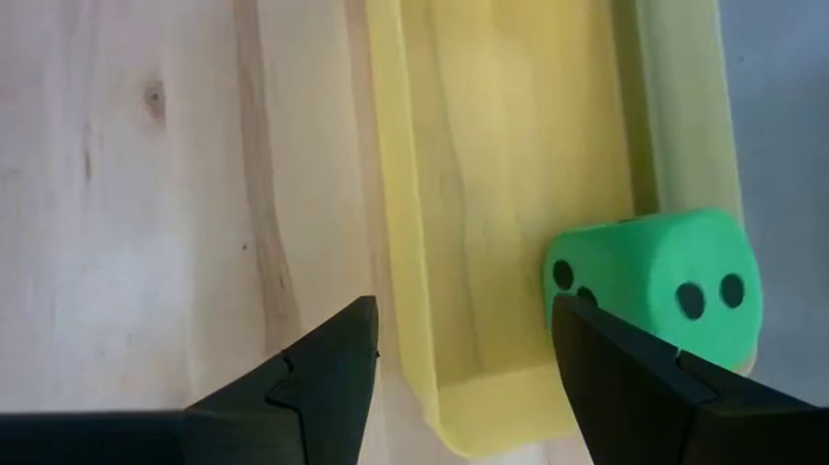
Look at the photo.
1. How distant is the bright green die from the gripper fingertips in centimetres? No need to be exact. Don't use digits.
Thirteen centimetres.
